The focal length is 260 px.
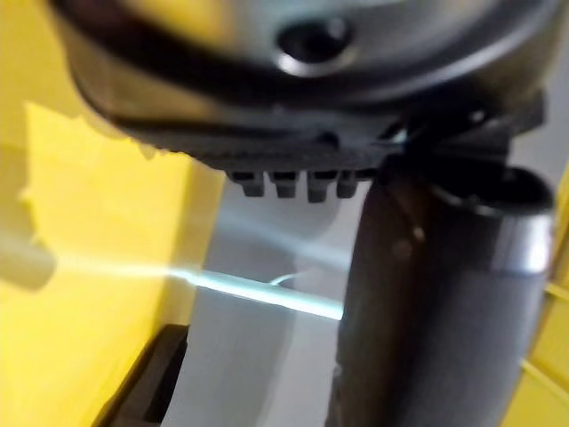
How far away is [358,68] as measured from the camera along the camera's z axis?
44mm

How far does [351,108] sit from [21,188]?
0.12 m

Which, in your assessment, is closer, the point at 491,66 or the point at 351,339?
the point at 491,66

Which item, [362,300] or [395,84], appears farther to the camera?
[362,300]

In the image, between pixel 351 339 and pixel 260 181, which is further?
pixel 260 181

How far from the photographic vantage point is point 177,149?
62 millimetres

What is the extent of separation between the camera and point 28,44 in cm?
8.5

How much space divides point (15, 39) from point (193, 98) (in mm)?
84

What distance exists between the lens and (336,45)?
42 millimetres

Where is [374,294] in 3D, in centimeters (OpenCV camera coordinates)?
(1.8, 1.5, 6.1)

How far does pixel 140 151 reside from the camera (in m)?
0.19

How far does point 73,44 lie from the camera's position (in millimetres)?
43

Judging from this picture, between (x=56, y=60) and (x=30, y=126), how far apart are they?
2.7cm

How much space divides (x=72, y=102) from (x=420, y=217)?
0.14 m

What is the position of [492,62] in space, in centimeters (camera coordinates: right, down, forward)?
(3.2, -2.7, 4.3)

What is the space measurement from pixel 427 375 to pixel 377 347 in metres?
0.01

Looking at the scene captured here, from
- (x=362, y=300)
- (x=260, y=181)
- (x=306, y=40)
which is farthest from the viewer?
(x=260, y=181)

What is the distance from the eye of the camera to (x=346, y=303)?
7.4 cm

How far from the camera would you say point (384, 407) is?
0.199 ft

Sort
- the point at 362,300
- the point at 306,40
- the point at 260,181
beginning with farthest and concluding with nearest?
1. the point at 260,181
2. the point at 362,300
3. the point at 306,40

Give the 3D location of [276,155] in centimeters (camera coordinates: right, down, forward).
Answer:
(-0.5, -1.8, 6.8)

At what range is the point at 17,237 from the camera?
4.03 inches
